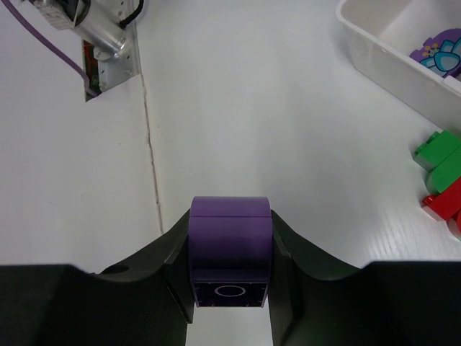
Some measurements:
Question: Between the purple lego near (x=229, y=227) and the red lego near (x=442, y=207), which would min() with key set to pixel x return, the purple lego near (x=229, y=227) or the red lego near (x=442, y=207)?
Answer: the purple lego

Question: If y counts upward from the bottom of the image, does min(y of the green brick near (x=437, y=148), y of the red lego near (x=442, y=207)) equal the y of the green brick near (x=437, y=148)?
Answer: no

Question: Which of the purple lego near (x=229, y=227) or the red lego near (x=442, y=207) could be slid left, as the camera sees it, without getting any closer to the other?
Answer: the purple lego

